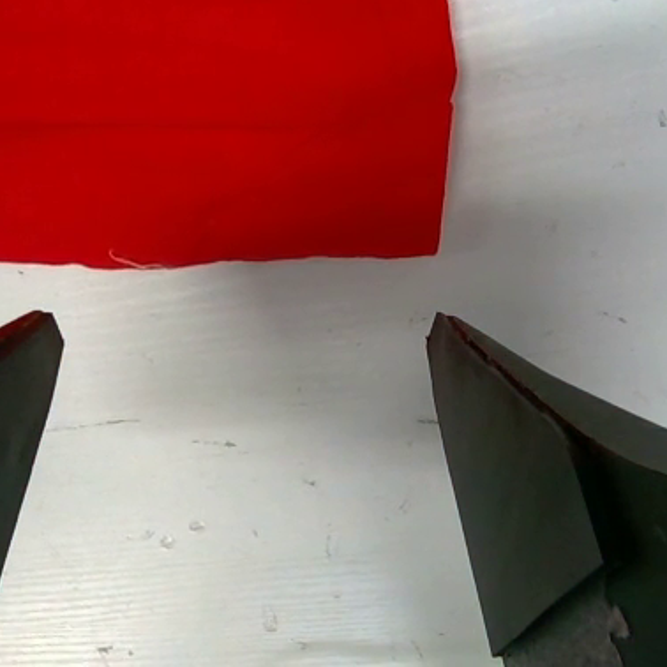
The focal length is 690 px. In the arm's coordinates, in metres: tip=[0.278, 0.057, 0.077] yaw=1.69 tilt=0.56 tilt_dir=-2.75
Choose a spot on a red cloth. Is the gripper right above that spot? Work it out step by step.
Red cloth: pixel (89, 41)
Spot straight below the gripper: (288, 235)
Gap right in the image ≈ -0.059 m
Gap up in the image ≈ 0.055 m
Image right, in the arm's axes = (cos(yaw), sin(yaw)) = (cos(1.69), sin(1.69)) = (-0.119, 0.993)
Image up, in the arm's axes = (-sin(yaw), cos(yaw)) = (-0.993, -0.119)
Move = gap right × image right + gap up × image up = -0.059 × (-0.119, 0.993) + 0.055 × (-0.993, -0.119) = (-0.048, -0.065) m
New position = tip + move = (0.278, 0.057) + (-0.048, -0.065) = (0.230, -0.008) m
Distance to move = √((-0.048)² + (-0.065)²) = 0.081 m
Lined up (within 0.02 m)? 0.081 ≥ 0.02, so no
